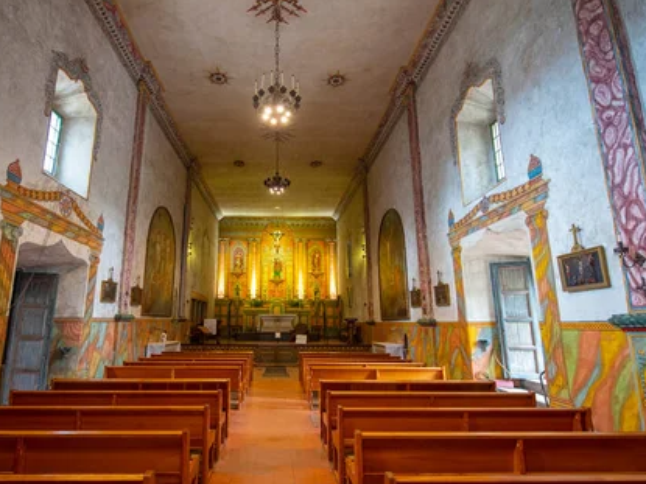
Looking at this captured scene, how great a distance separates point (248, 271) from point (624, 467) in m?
21.2

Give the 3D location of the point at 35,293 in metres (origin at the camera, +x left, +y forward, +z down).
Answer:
(5.65, 7.22, 1.00)

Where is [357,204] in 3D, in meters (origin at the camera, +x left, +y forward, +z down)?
(-1.42, 17.90, -1.67)

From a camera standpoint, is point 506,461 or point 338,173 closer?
point 506,461

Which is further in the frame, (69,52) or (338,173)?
(338,173)

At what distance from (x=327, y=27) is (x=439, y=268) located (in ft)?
19.9

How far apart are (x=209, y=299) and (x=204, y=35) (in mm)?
14492

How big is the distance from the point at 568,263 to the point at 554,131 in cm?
179

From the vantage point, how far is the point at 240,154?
1520cm

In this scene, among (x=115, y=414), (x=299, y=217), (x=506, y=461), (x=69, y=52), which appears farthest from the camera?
(x=299, y=217)

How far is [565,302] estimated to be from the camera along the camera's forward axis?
5.54 metres

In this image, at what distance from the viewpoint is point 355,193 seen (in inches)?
706

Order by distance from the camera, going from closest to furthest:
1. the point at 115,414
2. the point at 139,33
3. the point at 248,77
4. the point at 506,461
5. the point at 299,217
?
the point at 506,461, the point at 115,414, the point at 139,33, the point at 248,77, the point at 299,217

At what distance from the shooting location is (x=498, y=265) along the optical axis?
875cm

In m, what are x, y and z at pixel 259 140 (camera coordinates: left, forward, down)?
(2.36, 14.10, -3.64)

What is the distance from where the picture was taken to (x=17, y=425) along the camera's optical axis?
318 centimetres

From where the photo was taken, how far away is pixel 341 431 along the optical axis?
3515 millimetres

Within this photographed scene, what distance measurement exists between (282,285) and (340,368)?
1660 centimetres

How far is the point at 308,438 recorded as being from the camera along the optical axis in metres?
5.37

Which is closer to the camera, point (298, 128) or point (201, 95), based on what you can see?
point (201, 95)

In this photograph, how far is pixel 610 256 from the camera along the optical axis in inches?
192

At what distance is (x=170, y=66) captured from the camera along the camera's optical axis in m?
10.0

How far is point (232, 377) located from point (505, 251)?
5735mm
